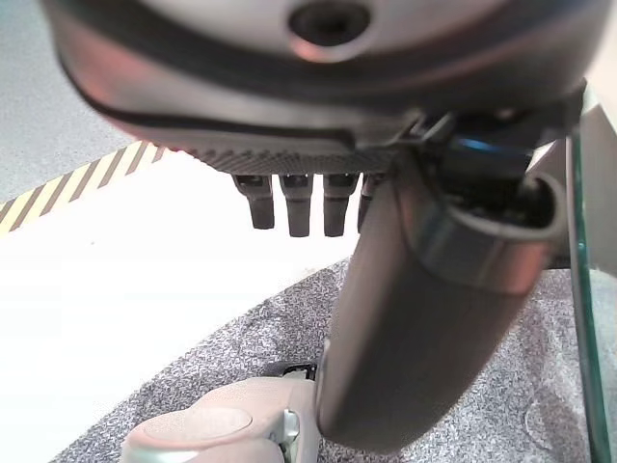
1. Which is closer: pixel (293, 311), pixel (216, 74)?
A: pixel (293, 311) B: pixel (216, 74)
B
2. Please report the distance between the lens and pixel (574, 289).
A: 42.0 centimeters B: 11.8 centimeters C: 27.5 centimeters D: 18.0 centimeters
D
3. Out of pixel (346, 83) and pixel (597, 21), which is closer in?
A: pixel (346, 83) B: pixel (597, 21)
A
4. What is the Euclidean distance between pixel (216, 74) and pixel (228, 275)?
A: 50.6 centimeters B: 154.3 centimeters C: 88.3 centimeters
A
